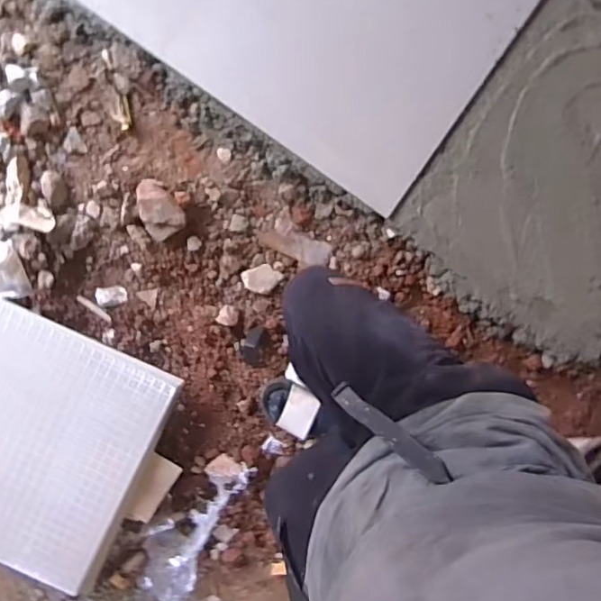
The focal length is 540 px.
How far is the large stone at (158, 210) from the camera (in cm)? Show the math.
Edges: (140, 182), (173, 235)
True size: about 14.2 cm
Apparent size = sqrt((173 - 140)^2 + (235 - 182)^2) = 62 px
Distance from the camera = focal length * true size / apparent size = 540 * 14.2 / 62 = 123.7 cm
